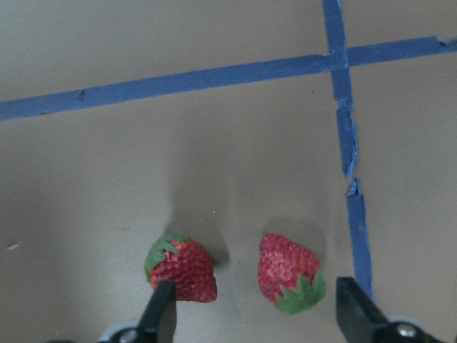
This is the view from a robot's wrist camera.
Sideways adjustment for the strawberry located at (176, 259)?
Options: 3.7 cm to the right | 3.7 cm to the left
3.7 cm to the left
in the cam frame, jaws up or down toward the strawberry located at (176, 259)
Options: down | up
up
